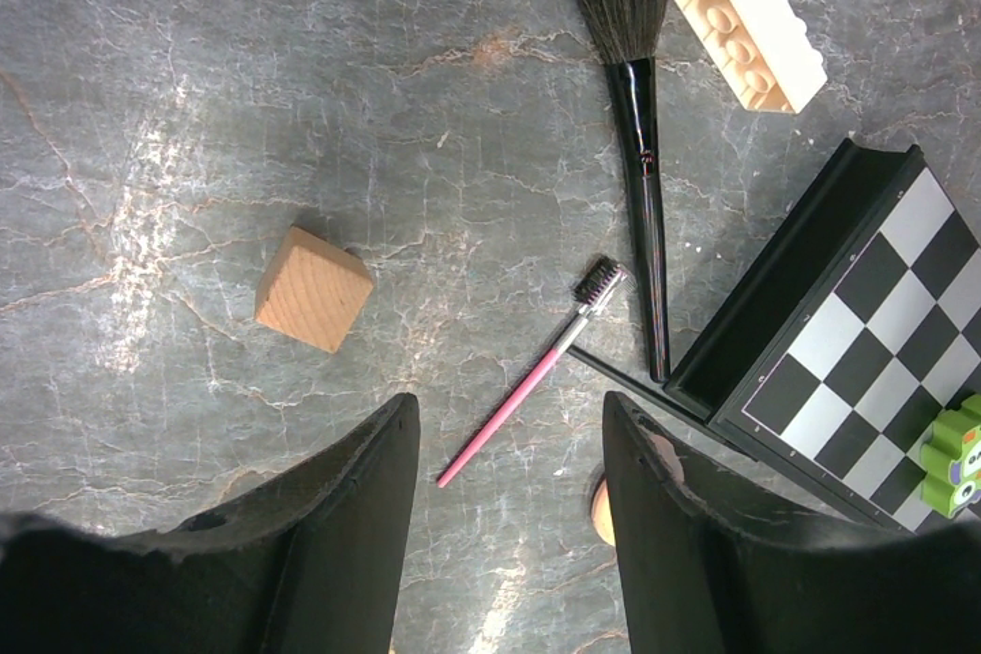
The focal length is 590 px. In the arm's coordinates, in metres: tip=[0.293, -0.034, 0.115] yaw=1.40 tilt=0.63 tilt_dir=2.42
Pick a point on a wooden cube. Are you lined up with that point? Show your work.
Wooden cube: pixel (316, 285)
Where the gripper would land if lowered vertically: (417, 290)
Gap right in the picture ~ -0.040 m
Gap up in the picture ~ 0.014 m
Picture right, in the arm's axes = (cos(yaw), sin(yaw)) = (cos(1.40), sin(1.40)) = (0.170, 0.985)
Picture up, in the arm's axes = (-sin(yaw), cos(yaw)) = (-0.985, 0.170)
Move = gap right * picture right + gap up * picture up = -0.040 * (0.170, 0.985) + 0.014 * (-0.985, 0.170) = (-0.021, -0.037) m
Goal = tip + move = (0.293, -0.034) + (-0.021, -0.037) = (0.272, -0.071) m
Distance to move = sqrt((-0.021)**2 + (-0.037)**2) = 0.043 m
Lined up (within 0.02 m)? 0.043 >= 0.02, so no
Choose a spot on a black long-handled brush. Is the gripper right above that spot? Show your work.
Black long-handled brush: pixel (624, 55)
Where the gripper would land if lowered vertically: (417, 290)
Gap right in the picture ~ 0.083 m
Gap up in the picture ~ 0.089 m
Picture right, in the arm's axes = (cos(yaw), sin(yaw)) = (cos(1.40), sin(1.40)) = (0.170, 0.985)
Picture up, in the arm's axes = (-sin(yaw), cos(yaw)) = (-0.985, 0.170)
Move = gap right * picture right + gap up * picture up = 0.083 * (0.170, 0.985) + 0.089 * (-0.985, 0.170) = (-0.074, 0.097) m
Goal = tip + move = (0.293, -0.034) + (-0.074, 0.097) = (0.219, 0.063) m
Distance to move = sqrt((-0.074)**2 + 0.097**2) = 0.122 m
Lined up (within 0.02 m)? 0.122 >= 0.02, so no
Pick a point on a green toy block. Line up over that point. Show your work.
Green toy block: pixel (974, 429)
Where the gripper would land if lowered vertically: (417, 290)
Gap right in the picture ~ 0.307 m
Gap up in the picture ~ -0.104 m
Picture right, in the arm's axes = (cos(yaw), sin(yaw)) = (cos(1.40), sin(1.40)) = (0.170, 0.985)
Picture up, in the arm's axes = (-sin(yaw), cos(yaw)) = (-0.985, 0.170)
Move = gap right * picture right + gap up * picture up = 0.307 * (0.170, 0.985) + (-0.104) * (-0.985, 0.170) = (0.155, 0.285) m
Goal = tip + move = (0.293, -0.034) + (0.155, 0.285) = (0.448, 0.251) m
Distance to move = sqrt(0.155**2 + 0.285**2) = 0.324 m
Lined up before the move (within 0.02 m)? 0.324 >= 0.02, so no
